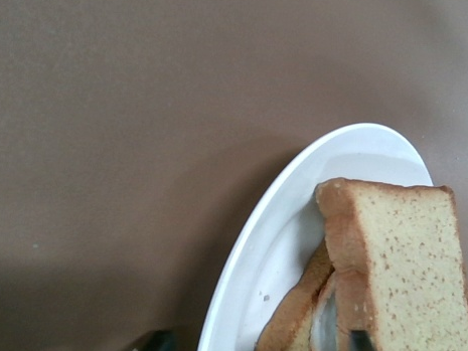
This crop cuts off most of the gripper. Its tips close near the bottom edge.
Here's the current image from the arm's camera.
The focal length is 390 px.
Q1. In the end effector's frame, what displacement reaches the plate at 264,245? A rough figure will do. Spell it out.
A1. zero centimetres to the right, then four centimetres up, then zero centimetres back

